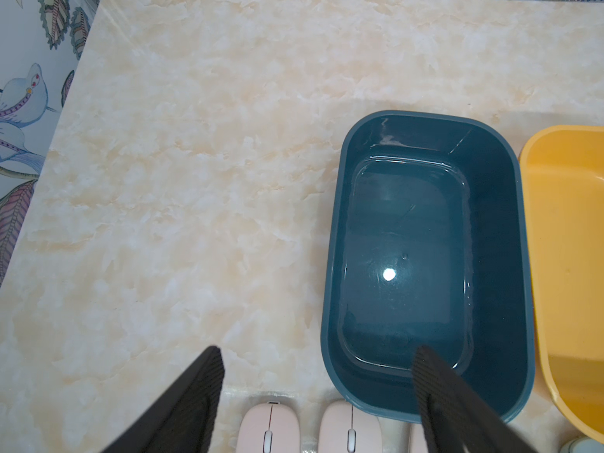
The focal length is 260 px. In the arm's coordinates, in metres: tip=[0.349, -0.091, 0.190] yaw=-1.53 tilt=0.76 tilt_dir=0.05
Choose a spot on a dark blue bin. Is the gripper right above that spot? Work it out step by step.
Dark blue bin: at (428, 280)
Going straight down, the gripper lands at: (321, 328)
Offset right in the image ≈ 0.113 m
Offset up in the image ≈ 0.037 m
Image right, in the arm's axes = (cos(yaw), sin(yaw)) = (cos(-1.53), sin(-1.53)) = (0.041, -0.999)
Image up, in the arm's axes = (-sin(yaw), cos(yaw)) = (0.999, 0.041)
Move = offset right × image right + offset up × image up = 0.113 × (0.041, -0.999) + 0.037 × (0.999, 0.041) = (0.042, -0.111) m
Goal = tip + move = (0.349, -0.091) + (0.042, -0.111) = (0.391, -0.202) m
Length of the move = √(0.042² + (-0.111)²) = 0.119 m
Lined up (within 0.02 m)? 0.119 ≥ 0.02, so no
